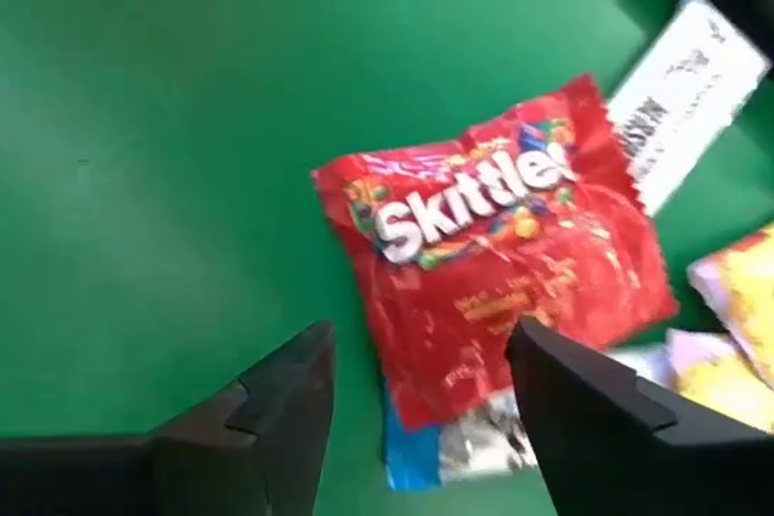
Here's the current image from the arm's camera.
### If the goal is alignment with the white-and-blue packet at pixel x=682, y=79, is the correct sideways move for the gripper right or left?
Right.

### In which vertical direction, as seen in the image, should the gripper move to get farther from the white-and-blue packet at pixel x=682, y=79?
Down.

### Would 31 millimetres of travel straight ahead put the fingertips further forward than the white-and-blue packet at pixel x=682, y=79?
No.

